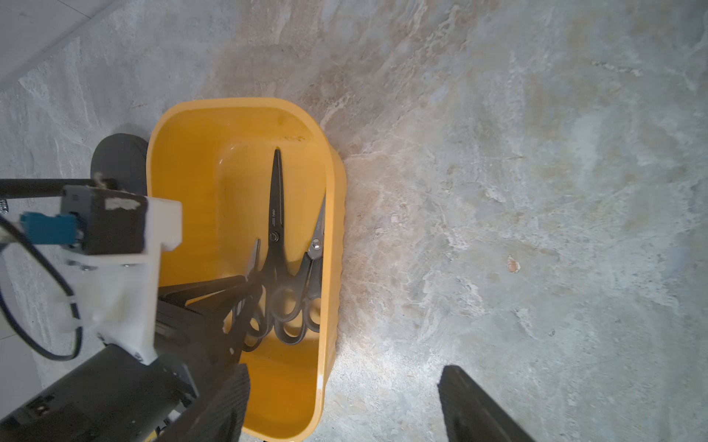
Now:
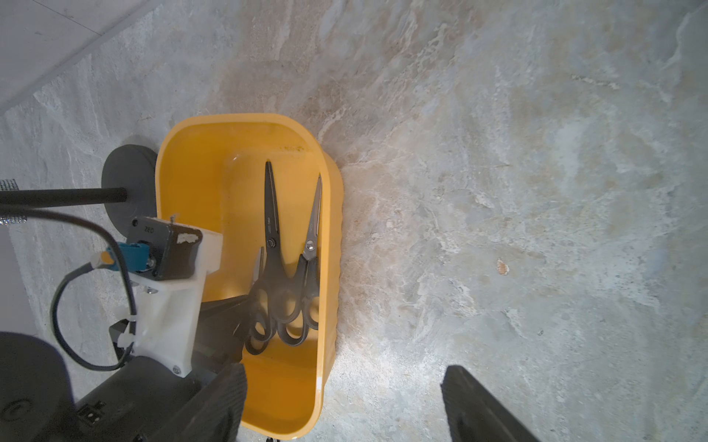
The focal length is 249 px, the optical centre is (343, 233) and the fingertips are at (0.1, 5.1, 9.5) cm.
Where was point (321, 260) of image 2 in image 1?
[324, 256]
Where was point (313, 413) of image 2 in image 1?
[314, 415]
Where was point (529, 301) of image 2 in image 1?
[540, 300]
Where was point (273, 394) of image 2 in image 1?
[268, 394]
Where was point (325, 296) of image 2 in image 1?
[327, 293]
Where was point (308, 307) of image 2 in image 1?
[308, 308]
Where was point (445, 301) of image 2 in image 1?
[452, 299]
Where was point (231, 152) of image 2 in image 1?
[228, 141]
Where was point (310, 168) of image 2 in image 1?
[312, 159]
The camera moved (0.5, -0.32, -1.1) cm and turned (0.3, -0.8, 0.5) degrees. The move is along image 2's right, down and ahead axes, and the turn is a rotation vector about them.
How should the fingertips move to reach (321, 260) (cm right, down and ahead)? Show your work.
Same point in image 1: (324, 256)
Lens distortion: small
Corrected for the turn = (324, 256) rotated by (-0.3, 0.8, -0.5) degrees = (328, 257)
Disparity in x = 328 - 321 = 7 px, too small to triangulate
Depth ≈ 17.6 cm
Right of the camera = (x - centre x) * depth / focal length = (321 - 343) * 17.6 / 249 = -1.6 cm
Down from the camera = (y - centre y) * depth / focal length = (260 - 233) * 17.6 / 249 = 1.9 cm
Offset = (right, down, depth) - fingertips = (-1.6, 1.9, 17.6) - (0.1, 5.1, 9.5) = (-1.7, -3.2, 8.1) cm
Is that point where the fingertips would close? no
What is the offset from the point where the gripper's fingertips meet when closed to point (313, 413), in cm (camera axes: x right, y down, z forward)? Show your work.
Same point in image 1: (314, 415)
Lens distortion: small
Corrected for the turn = (314, 415) rotated by (-0.3, 0.8, -0.5) degrees = (319, 417)
Disparity in x = 319 - 313 = 6 px, too small to triangulate
Depth ≈ 20.6 cm
Right of the camera ≈ -2.4 cm
Down from the camera ≈ 13.9 cm
Offset = (right, down, depth) - fingertips = (-2.4, 13.9, 20.6) - (0.1, 5.1, 9.5) = (-2.5, 8.8, 11.1) cm
Is that point where the fingertips would close? no
